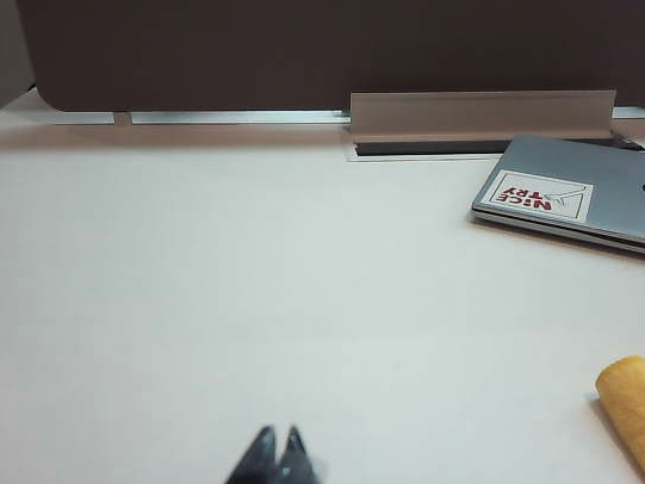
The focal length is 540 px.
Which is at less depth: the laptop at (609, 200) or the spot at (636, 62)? The laptop at (609, 200).
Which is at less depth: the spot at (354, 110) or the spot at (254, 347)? The spot at (254, 347).
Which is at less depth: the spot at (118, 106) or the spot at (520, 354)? The spot at (520, 354).
